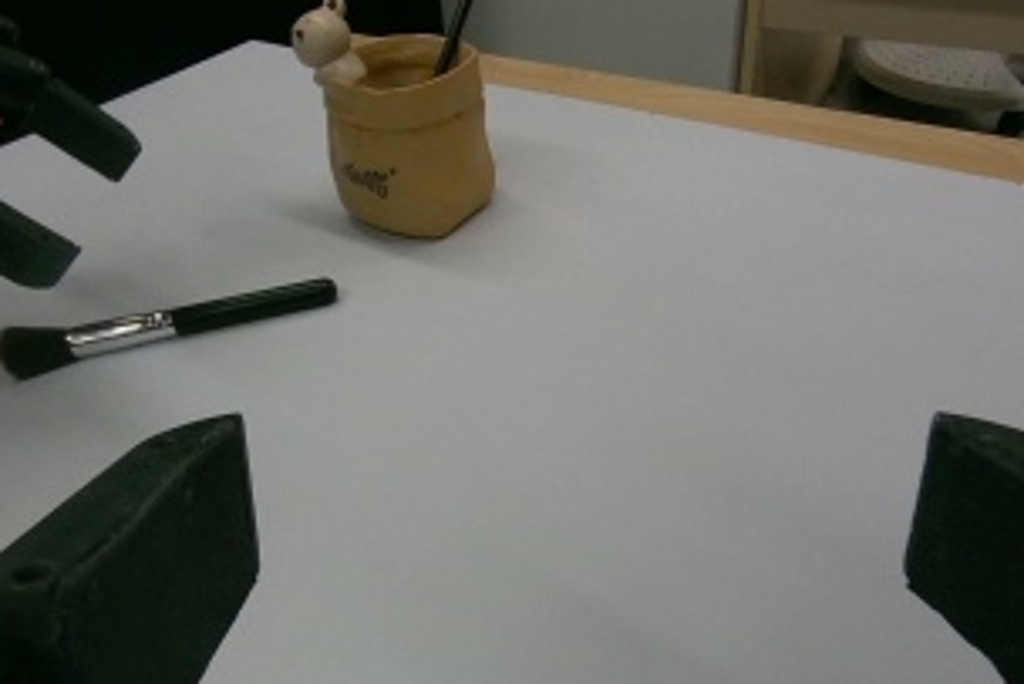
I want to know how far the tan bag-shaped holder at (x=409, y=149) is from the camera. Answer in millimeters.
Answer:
About 337 mm
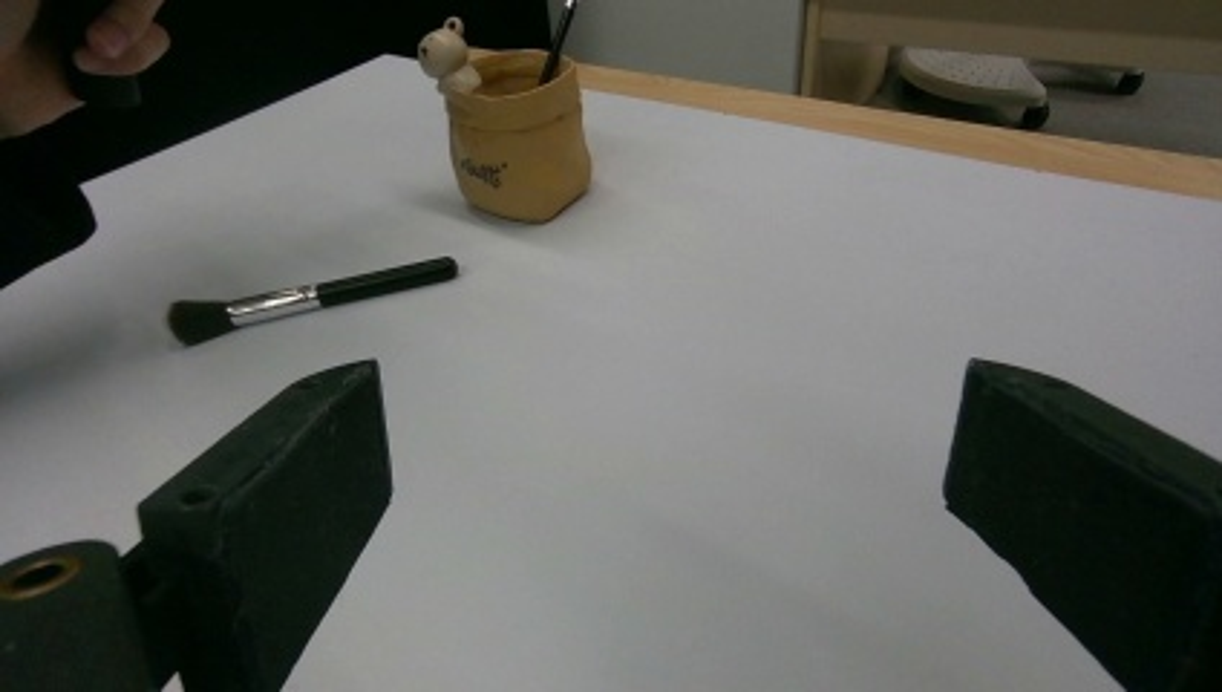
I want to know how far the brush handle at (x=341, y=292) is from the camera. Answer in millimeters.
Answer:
About 330 mm
